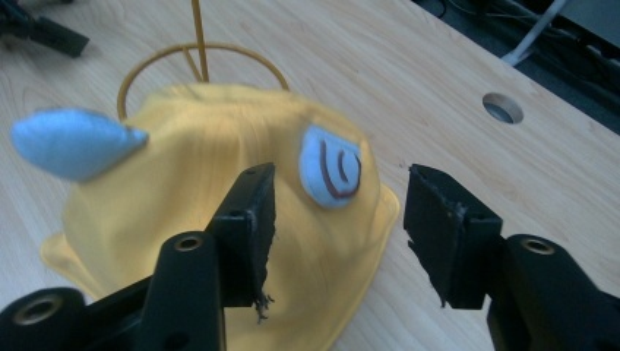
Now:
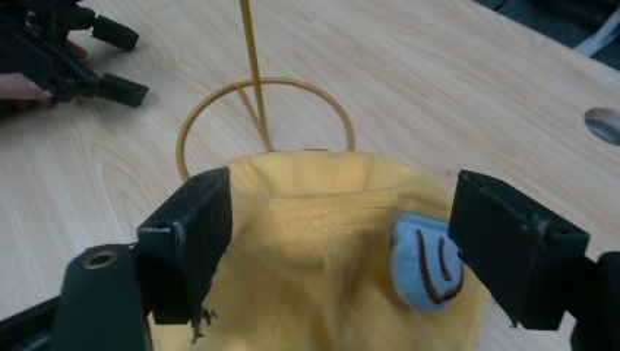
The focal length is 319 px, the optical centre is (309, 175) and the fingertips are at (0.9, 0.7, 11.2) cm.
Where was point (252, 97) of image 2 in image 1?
[196, 58]
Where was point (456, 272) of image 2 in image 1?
[353, 178]
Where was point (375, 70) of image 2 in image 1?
[314, 46]
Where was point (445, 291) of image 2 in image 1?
[342, 189]
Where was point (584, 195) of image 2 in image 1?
[476, 158]
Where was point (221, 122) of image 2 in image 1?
[165, 79]
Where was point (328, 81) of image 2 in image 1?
[270, 51]
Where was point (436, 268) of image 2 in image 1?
[335, 170]
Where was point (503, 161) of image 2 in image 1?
[417, 129]
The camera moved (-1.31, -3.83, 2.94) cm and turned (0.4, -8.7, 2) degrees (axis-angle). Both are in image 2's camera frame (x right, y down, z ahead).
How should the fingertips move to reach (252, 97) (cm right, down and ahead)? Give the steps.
Same point in image 1: (196, 58)
Lens distortion: small
Corrected for the turn = (196, 58) rotated by (-0.4, 8.7, -2) degrees = (245, 68)
Shift in y = 68 - 97 = -29 px
Pixels from centre = 68 - 175 = -107 px
Depth = (focal length · move down - pixels from centre · move ahead) / shift = (319 · (-3.83) - (-107) · 2.94) / (-29) = (-1221.77 - (-314.58)) / (-29) = -907.19 / (-29) = 31.3 cm
Right of the camera = (x - centre x) · depth / focal length = (252 - 309) · 31.3 / 319 = -5.6 cm
Down from the camera = (y - centre y) · depth / focal length = (97 - 175) · 31.3 / 319 = -7.7 cm
Offset = (right, down, depth) - fingertips = (-5.6, -7.7, 31.3) - (0.9, 0.7, 11.2) = (-6.5, -8.4, 20.1) cm
Is that point where the fingertips would close? no
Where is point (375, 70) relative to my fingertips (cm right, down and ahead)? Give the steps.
Same point in image 1: (314, 46)
Lens distortion: small
Corrected for the turn = (314, 46) rotated by (-0.4, 8.7, -2) degrees = (358, 46)
Shift in y = 46 - 70 = -24 px
Pixels from centre = 46 - 175 = -129 px
Depth = (focal length · move down - pixels from centre · move ahead) / shift = (319 · (-3.83) - (-129) · 2.94) / (-24) = (-1221.77 - (-379.26)) / (-24) = -842.51 / (-24) = 35.1 cm
Right of the camera = (x - centre x) · depth / focal length = (375 - 309) · 35.1 / 319 = 7.3 cm
Down from the camera = (y - centre y) · depth / focal length = (70 - 175) · 35.1 / 319 = -11.6 cm
Offset = (right, down, depth) - fingertips = (7.3, -11.6, 35.1) - (0.9, 0.7, 11.2) = (6.4, -12.3, 23.9) cm
Is that point where the fingertips would close? no
